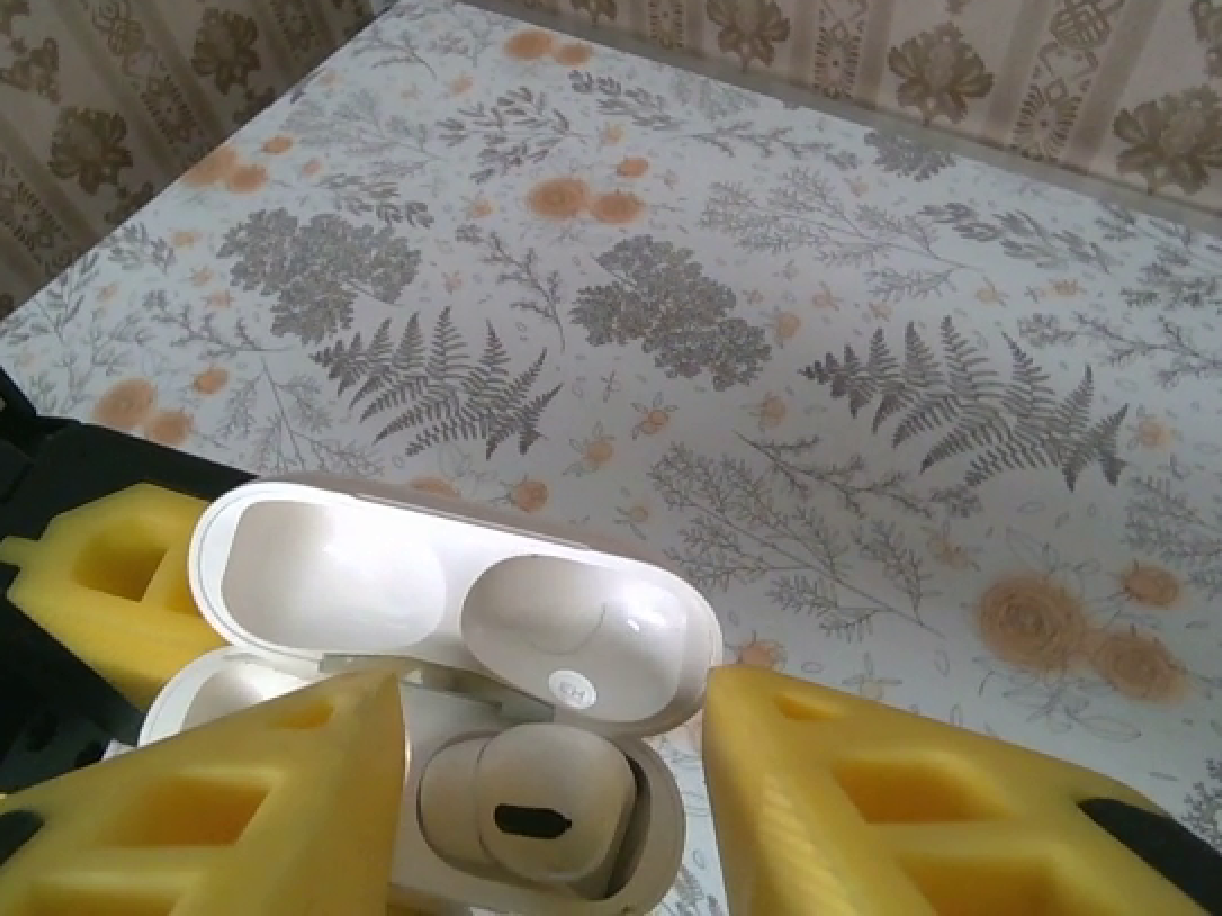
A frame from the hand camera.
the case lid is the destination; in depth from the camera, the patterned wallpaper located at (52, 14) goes closer
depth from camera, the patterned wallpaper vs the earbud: farther
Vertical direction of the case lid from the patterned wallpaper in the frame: down
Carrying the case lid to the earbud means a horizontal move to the right in the frame.
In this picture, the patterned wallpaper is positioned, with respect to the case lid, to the left.
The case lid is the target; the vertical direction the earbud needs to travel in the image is up.
